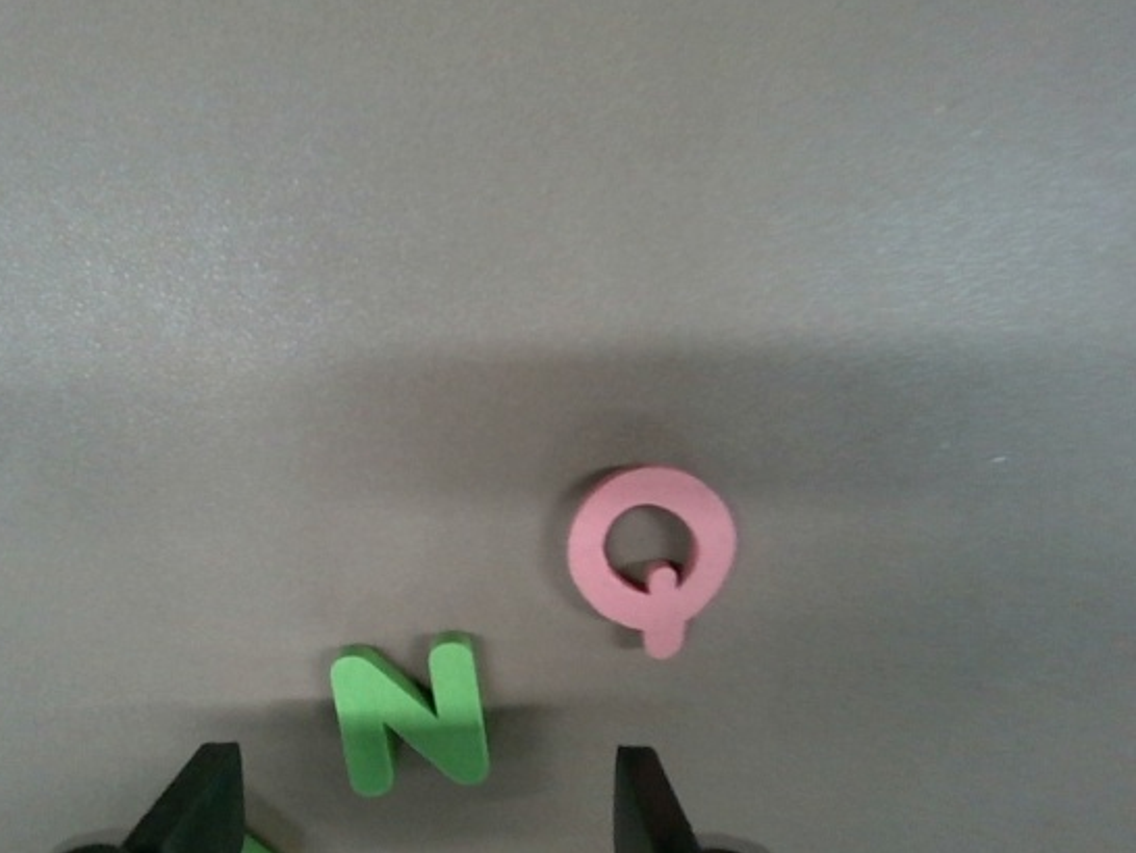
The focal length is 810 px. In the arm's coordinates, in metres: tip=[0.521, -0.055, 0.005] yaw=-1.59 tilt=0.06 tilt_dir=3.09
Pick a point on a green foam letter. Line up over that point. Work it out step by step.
Green foam letter: pixel (383, 708)
Going straight down, the gripper lands at: (430, 770)
Offset right in the image ~ -0.009 m
Offset up in the image ~ 0.019 m
Image right, in the arm's axes = (cos(yaw), sin(yaw)) = (cos(-1.59), sin(-1.59)) = (-0.019, -1.000)
Image up, in the arm's axes = (-sin(yaw), cos(yaw)) = (1.000, -0.019)
Move = offset right * image right + offset up * image up = -0.009 * (-0.019, -1.000) + 0.019 * (1.000, -0.019) = (0.019, 0.009) m
New position = tip + move = (0.521, -0.055) + (0.019, 0.009) = (0.540, -0.046) m
Distance to move = sqrt(0.019**2 + 0.009**2) = 0.021 m
Already lined up (within 0.02 m)? 0.021 >= 0.02, so no
